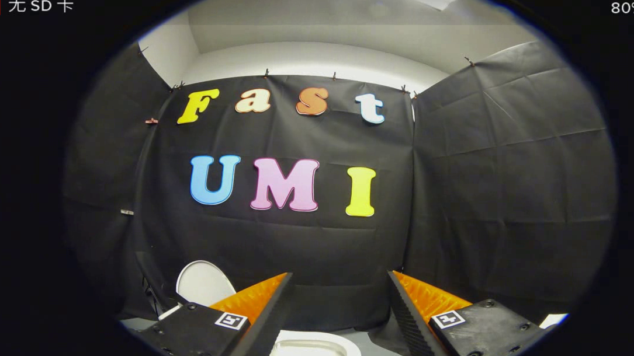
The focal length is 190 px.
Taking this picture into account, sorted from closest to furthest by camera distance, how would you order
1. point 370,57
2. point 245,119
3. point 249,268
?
point 249,268
point 245,119
point 370,57

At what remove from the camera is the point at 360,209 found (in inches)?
39.37

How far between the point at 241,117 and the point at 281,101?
267 millimetres

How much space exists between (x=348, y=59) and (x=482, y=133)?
68.47 inches

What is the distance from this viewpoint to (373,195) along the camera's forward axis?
1.019 m

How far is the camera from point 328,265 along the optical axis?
93.4 cm

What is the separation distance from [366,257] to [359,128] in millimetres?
885

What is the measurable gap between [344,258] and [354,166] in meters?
0.599

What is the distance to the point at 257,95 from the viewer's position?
3.524 feet

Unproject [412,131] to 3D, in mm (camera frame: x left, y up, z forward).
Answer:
(-628, 379, 1121)

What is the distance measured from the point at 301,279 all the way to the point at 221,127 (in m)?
1.128

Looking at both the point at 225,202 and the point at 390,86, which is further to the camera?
the point at 390,86

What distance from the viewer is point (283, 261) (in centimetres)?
92.2

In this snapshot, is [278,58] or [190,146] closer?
[190,146]

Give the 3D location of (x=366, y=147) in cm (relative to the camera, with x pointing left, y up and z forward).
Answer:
(-28.3, 20.6, 106.9)

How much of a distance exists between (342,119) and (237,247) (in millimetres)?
1041

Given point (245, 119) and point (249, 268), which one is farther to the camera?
point (245, 119)

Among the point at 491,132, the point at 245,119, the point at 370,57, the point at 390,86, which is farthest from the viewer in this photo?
the point at 370,57

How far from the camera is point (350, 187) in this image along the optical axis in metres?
1.019

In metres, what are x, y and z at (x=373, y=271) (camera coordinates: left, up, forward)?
(-0.315, -0.633, 0.943)

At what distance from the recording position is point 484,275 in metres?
0.464

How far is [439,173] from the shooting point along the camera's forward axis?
876 mm

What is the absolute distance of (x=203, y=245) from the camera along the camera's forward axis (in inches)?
35.14
